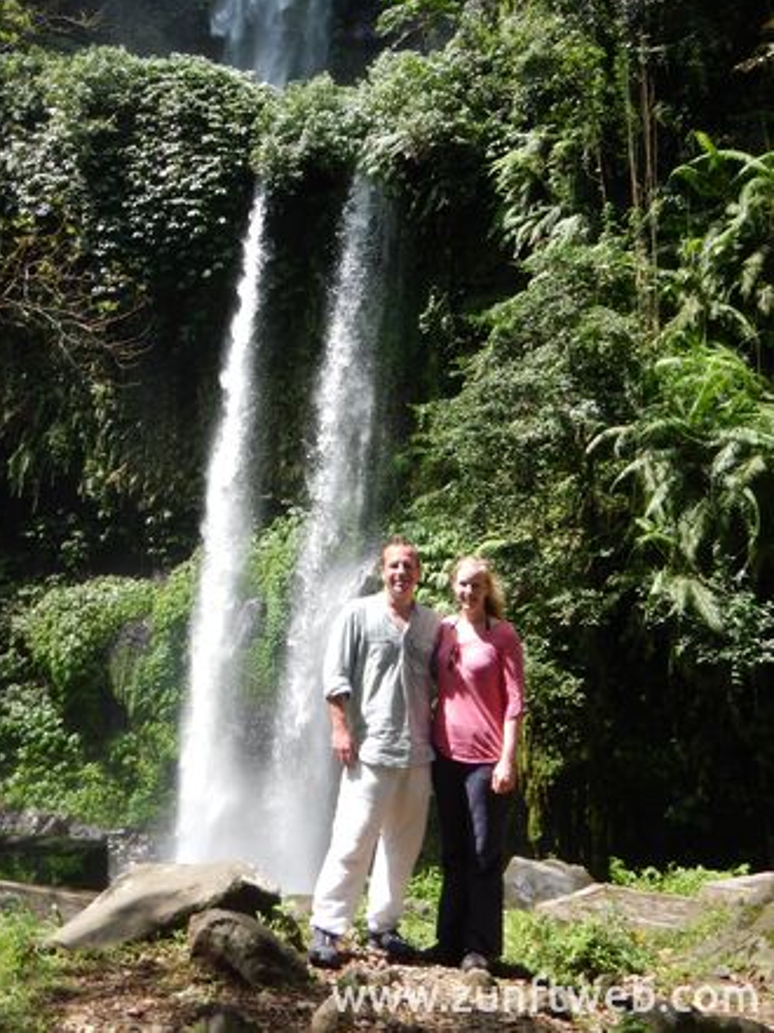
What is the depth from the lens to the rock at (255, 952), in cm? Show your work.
Edges: (188, 924), (308, 979)
True span parallel to the image plane ≈ 41.9 cm
Apparent span = √((308 - 188)² + (979 - 924)²) = 132 px
Focal length ≈ 1070 px
Depth = focal length · true span / apparent span = 1070 · 41.9 / 132 = 339.6 cm
